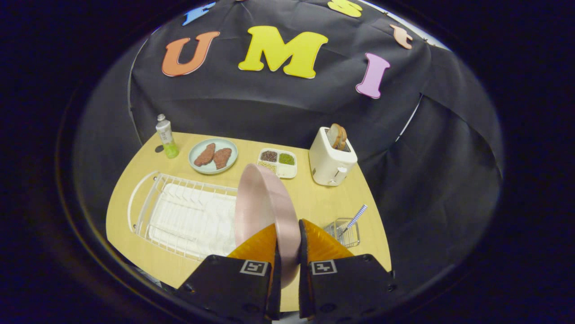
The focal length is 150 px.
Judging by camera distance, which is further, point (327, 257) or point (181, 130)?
point (181, 130)

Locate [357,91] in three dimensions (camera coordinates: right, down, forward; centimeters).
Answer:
(33.6, -43.3, 58.5)

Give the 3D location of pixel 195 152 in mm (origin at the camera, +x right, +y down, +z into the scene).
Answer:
(-412, -63, 521)

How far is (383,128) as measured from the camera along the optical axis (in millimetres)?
755

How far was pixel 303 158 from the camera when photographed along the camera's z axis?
2.303 ft

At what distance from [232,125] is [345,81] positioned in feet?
2.044

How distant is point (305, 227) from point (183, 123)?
2.757 ft

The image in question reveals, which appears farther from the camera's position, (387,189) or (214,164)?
(387,189)

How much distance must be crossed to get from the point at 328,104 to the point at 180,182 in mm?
750

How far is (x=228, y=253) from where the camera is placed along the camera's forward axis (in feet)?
0.928

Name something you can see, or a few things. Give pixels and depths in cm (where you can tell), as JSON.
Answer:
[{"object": "white toaster", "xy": [331, 159], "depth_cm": 48.1}, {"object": "checked-handle spoon", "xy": [355, 219], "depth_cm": 34.4}, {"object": "round pink plate", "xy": [265, 202]}, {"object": "pale wooden table", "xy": [315, 198], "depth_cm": 53.0}]

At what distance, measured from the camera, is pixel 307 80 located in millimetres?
549

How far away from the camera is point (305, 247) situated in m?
0.089

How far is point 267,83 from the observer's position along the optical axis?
0.542 metres

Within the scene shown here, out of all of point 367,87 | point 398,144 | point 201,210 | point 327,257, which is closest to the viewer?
point 327,257

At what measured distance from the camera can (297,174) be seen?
1.967 feet

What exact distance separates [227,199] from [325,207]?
1.127ft

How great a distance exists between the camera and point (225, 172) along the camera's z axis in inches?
19.83
